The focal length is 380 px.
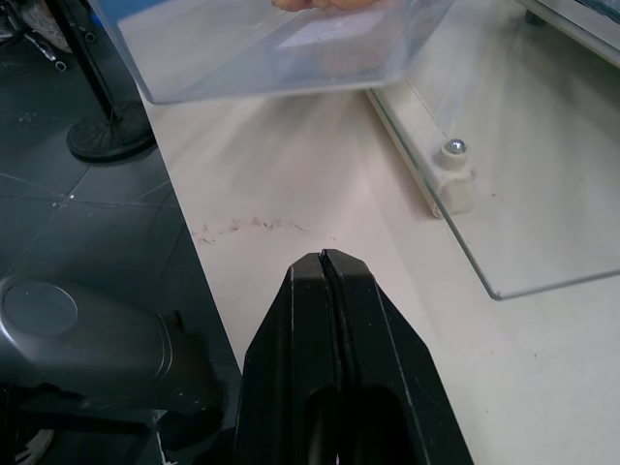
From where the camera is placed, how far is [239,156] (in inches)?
9.19

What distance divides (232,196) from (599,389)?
6.98 inches

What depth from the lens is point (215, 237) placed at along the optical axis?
0.631 ft

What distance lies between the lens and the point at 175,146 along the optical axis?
0.246 m

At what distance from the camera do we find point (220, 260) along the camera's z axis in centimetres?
18.3

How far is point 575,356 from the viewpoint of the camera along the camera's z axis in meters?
0.132

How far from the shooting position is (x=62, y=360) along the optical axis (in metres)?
0.279

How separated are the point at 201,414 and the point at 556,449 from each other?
0.449 m

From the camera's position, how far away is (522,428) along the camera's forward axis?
120 millimetres

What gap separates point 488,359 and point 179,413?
1.390ft

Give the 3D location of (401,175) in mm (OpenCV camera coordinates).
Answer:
(51, -29, 204)

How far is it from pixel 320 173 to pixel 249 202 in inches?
1.68

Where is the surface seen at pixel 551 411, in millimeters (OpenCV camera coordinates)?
(80, 59, 122)

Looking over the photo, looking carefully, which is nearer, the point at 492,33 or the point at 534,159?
the point at 534,159

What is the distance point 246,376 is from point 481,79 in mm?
261

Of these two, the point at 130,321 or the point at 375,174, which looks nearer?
the point at 375,174

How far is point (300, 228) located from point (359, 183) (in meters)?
0.042

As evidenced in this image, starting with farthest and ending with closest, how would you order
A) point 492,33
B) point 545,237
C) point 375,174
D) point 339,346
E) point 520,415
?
point 492,33, point 375,174, point 545,237, point 520,415, point 339,346

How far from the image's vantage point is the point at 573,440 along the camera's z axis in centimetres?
11.6

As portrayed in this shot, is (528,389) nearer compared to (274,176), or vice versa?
(528,389)

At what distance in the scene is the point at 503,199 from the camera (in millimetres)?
183

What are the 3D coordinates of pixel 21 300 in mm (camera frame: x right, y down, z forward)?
(-209, 52, 278)

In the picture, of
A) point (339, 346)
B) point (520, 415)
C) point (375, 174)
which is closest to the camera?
point (339, 346)
